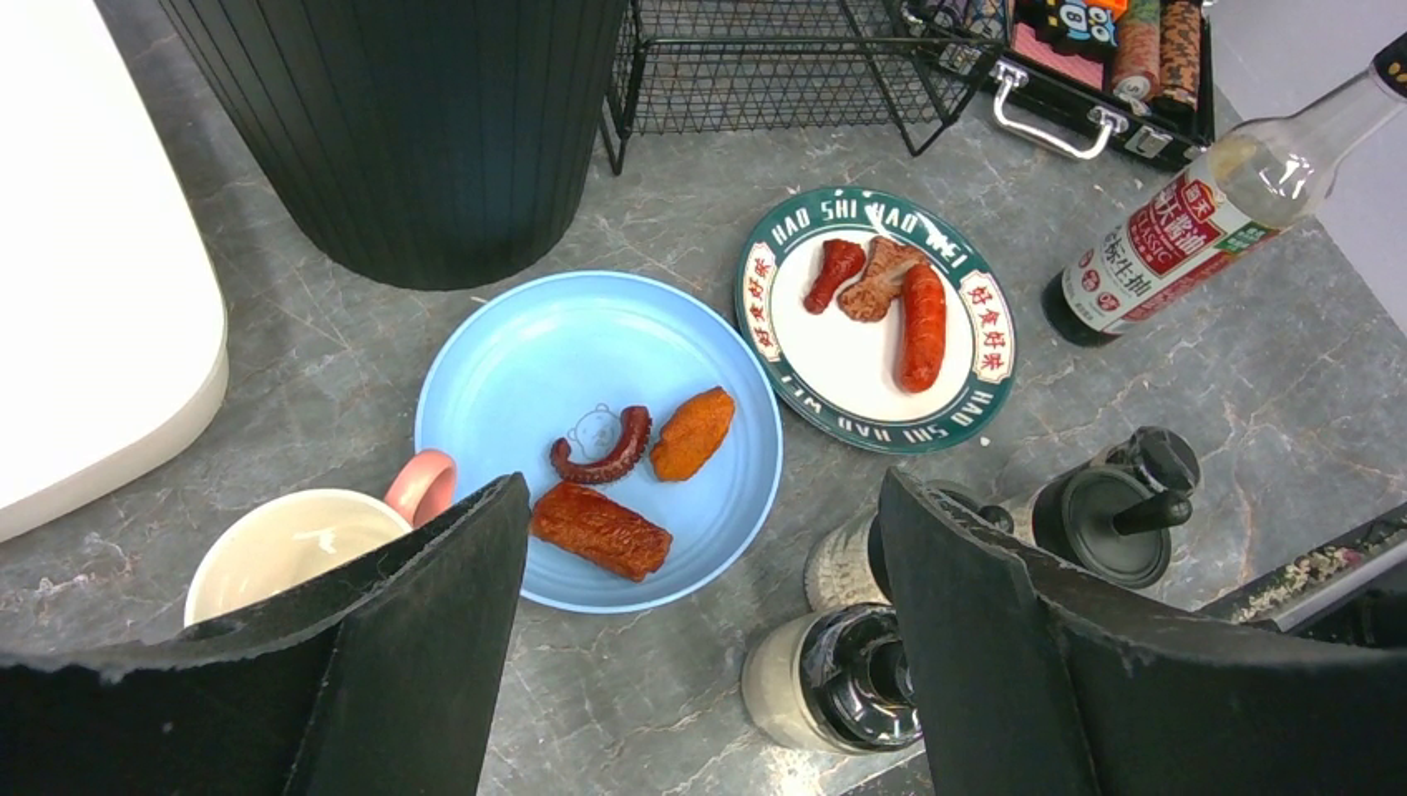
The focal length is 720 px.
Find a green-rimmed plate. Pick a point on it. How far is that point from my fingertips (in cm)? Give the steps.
Where the fingertips would meet: at (705, 489), depth ≈ 14.9 cm
Green-rimmed plate: at (828, 355), depth ≈ 47.0 cm
Ahead = object depth - fingertip depth = 47.0 - 14.9 = 32.1 cm
Right of the fingertips ≈ 7.6 cm
Down from the fingertips ≈ -4.8 cm
Straight-line distance = √(ahead² + right² + down²) = √(32.1² + 7.6² + (-4.8)²) = 33.3 cm
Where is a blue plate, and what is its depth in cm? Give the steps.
Pixel: (593, 344)
Opposite edges: (506, 293), (713, 578)
Span in pixels = √((713 - 506)² + (578 - 293)²) = 352 px
True span ≈ 19.6 cm
Distance = focal length · true span / span in pixels = 720 · 19.6 / 352 = 40.1 cm
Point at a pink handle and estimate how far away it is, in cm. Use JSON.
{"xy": [422, 488], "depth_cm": 30.0}
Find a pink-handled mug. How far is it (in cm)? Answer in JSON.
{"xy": [319, 526], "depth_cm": 28.4}
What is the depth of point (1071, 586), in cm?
8.7
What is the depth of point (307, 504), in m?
0.273
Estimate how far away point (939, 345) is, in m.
0.464
